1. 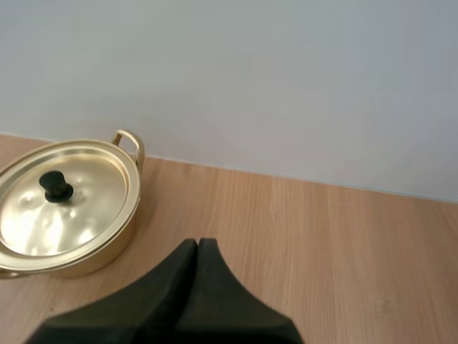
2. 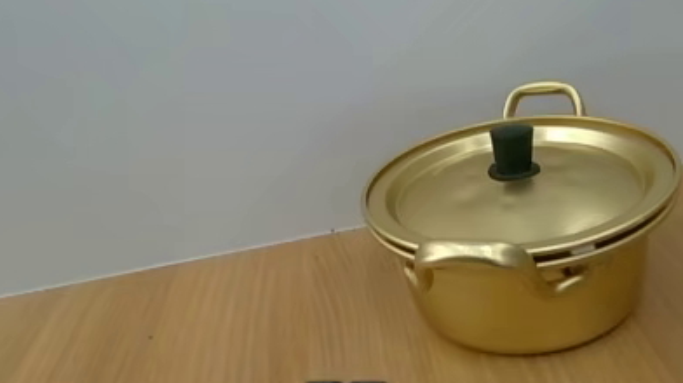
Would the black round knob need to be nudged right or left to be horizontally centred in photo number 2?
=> left
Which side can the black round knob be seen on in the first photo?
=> left
